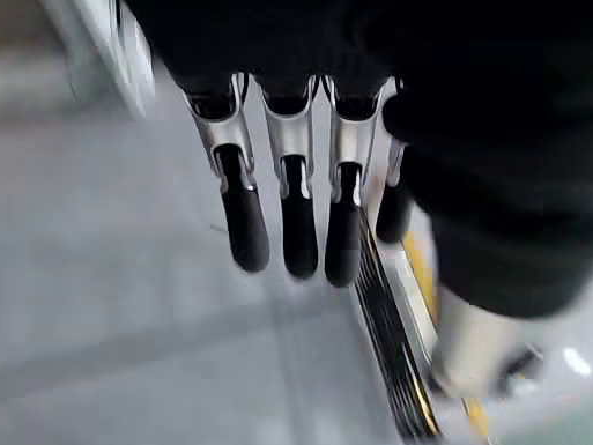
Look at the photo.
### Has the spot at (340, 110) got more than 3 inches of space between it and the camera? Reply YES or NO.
YES

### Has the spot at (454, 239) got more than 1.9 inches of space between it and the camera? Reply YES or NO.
YES

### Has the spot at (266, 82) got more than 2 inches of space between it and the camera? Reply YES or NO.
YES

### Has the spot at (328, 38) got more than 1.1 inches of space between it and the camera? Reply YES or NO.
YES

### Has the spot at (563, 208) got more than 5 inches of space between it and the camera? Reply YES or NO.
NO

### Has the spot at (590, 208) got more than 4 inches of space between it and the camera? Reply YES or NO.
NO

